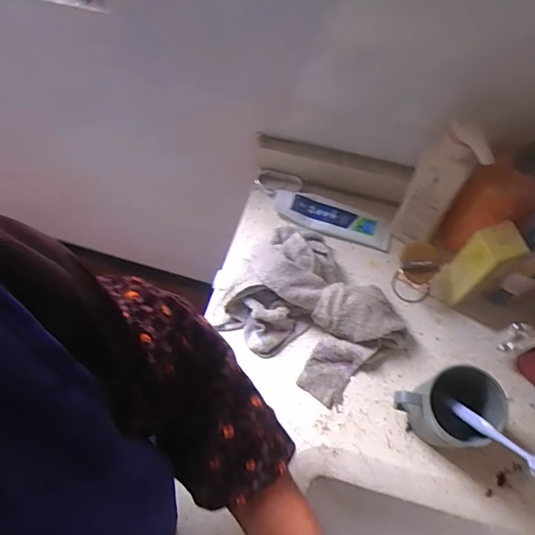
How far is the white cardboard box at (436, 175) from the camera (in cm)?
53.3
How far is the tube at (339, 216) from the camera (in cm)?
64.8
